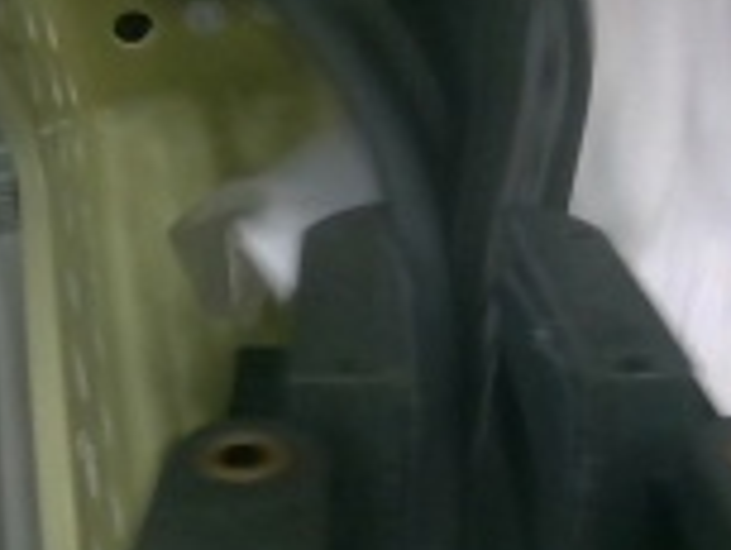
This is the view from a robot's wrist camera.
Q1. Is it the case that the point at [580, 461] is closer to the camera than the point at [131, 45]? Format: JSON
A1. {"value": true}

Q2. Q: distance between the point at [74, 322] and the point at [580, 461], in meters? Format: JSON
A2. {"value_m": 0.100}

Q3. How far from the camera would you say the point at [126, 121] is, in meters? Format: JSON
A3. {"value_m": 0.220}

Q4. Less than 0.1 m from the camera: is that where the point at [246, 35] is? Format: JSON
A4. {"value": false}

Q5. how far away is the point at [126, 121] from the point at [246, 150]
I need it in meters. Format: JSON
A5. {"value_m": 0.027}

